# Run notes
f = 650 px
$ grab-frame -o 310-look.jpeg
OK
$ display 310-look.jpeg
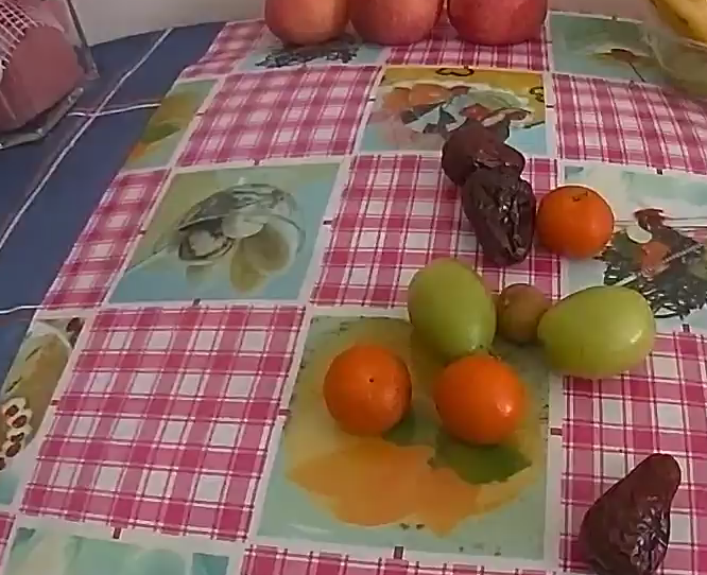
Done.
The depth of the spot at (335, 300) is 12.8in.
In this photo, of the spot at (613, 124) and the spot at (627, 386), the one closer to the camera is the spot at (627, 386).
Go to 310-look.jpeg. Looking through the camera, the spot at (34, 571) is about 9.8in away.
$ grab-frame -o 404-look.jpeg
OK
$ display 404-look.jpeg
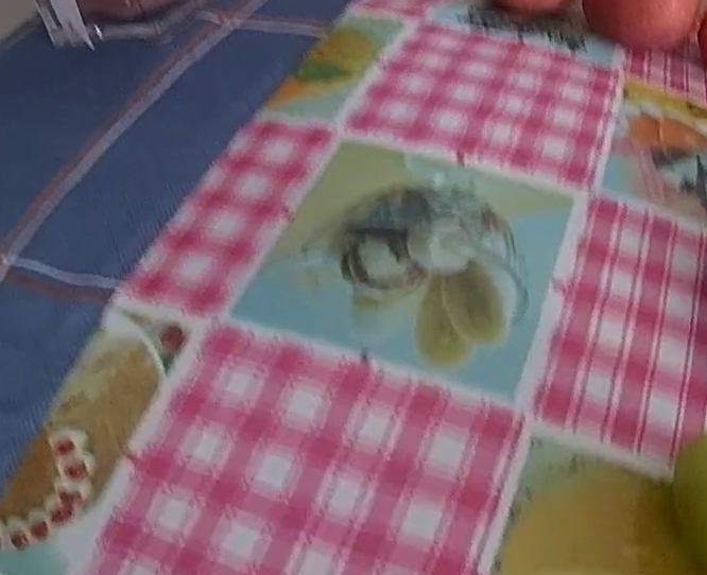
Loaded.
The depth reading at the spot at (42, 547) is 7.8in.
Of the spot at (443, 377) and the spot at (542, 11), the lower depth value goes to the spot at (443, 377).
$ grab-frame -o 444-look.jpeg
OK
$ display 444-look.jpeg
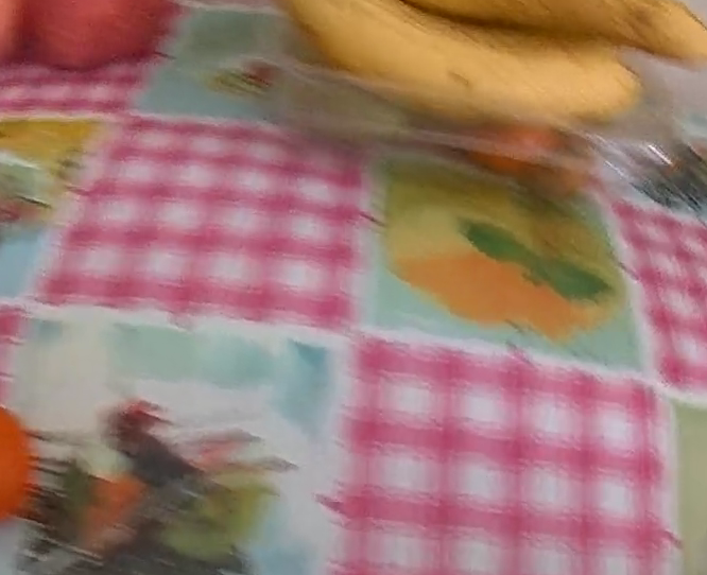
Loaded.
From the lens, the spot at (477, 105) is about 10.1in away.
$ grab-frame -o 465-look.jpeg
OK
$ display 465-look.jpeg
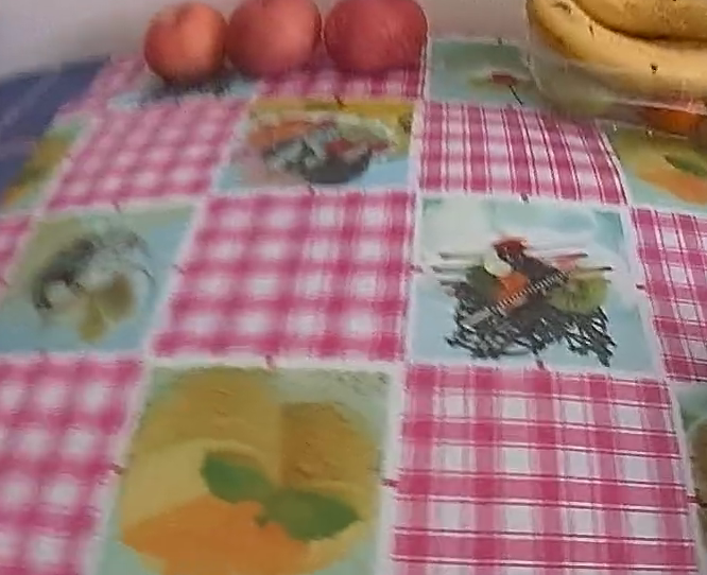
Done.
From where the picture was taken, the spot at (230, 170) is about 16.1in away.
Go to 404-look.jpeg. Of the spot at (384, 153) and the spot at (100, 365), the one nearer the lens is the spot at (100, 365).
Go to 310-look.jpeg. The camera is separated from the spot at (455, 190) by 14.7in.
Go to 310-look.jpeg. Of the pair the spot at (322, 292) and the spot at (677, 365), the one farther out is the spot at (322, 292).
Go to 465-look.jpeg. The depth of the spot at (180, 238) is 14.6in.
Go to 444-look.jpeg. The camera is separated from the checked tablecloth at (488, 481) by 8.3in.
